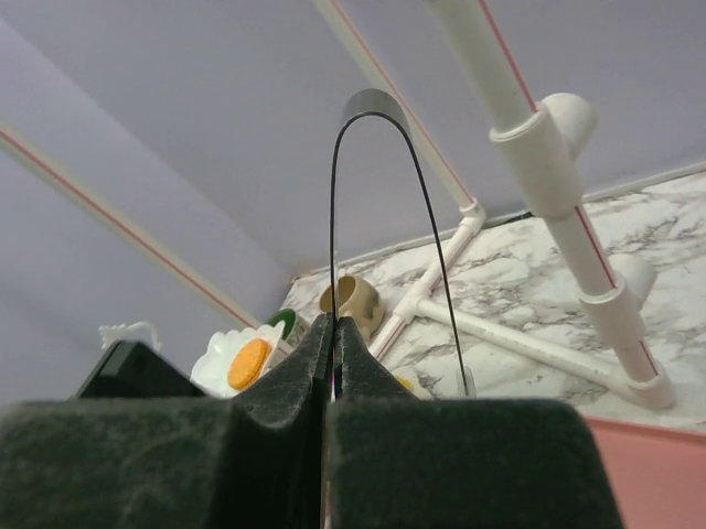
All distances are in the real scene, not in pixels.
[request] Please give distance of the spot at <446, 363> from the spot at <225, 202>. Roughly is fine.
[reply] Estimated: 66cm.
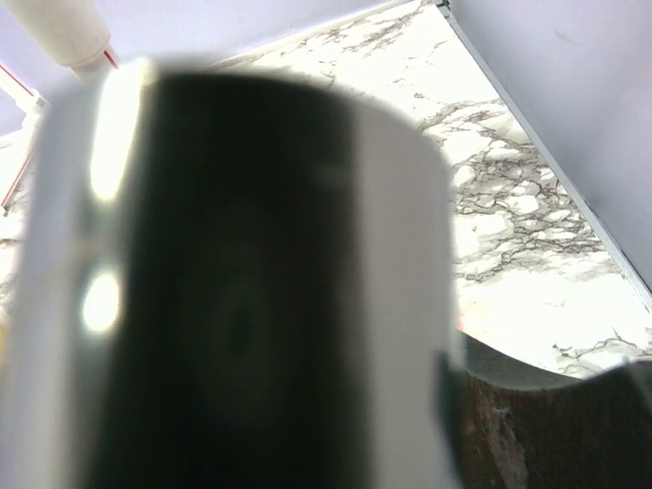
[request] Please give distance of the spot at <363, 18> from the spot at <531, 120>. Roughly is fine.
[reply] Estimated: 29cm.
